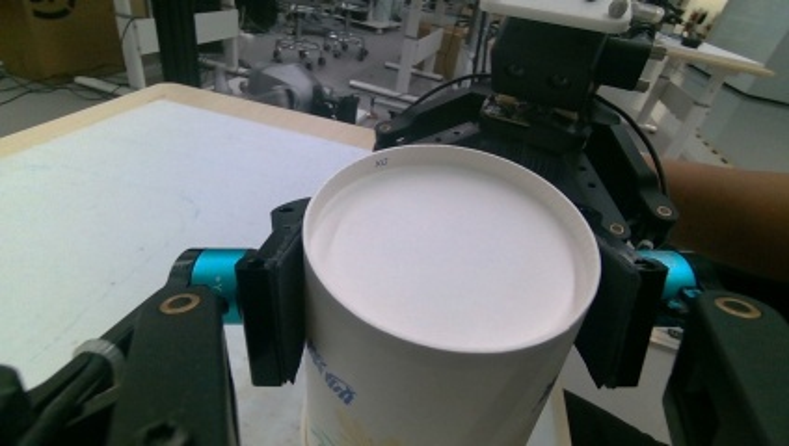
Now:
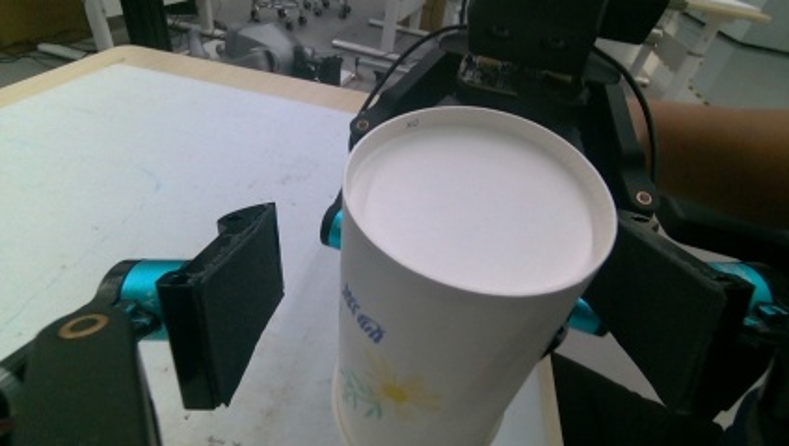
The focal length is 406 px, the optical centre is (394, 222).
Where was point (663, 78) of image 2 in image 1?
[670, 126]
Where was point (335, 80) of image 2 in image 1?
[352, 118]
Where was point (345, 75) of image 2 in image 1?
[360, 113]
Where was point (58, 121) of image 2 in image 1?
[108, 150]
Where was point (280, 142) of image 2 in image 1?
[308, 176]
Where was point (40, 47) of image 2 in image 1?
[76, 79]
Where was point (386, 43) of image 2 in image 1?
[401, 85]
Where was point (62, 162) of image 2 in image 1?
[111, 188]
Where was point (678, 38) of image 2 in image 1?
[684, 88]
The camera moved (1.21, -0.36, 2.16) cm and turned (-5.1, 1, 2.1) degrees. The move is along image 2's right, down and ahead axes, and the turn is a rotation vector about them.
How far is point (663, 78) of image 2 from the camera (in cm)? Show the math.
In image 1: (670, 126)
Lens distortion: small
Corrected for the turn = (670, 126) rotated by (5.1, -1, -2.1) degrees = (662, 78)
Disparity in x = 662 - 663 = -1 px, too small to triangulate
Estimated depth ≈ 298.2 cm
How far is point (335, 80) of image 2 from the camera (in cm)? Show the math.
In image 1: (352, 118)
Lens distortion: small
Corrected for the turn = (352, 118) rotated by (5.1, -1, -2.1) degrees = (339, 80)
Disparity in x = 339 - 335 = 4 px, too small to triangulate
Estimated depth ≈ 187.7 cm
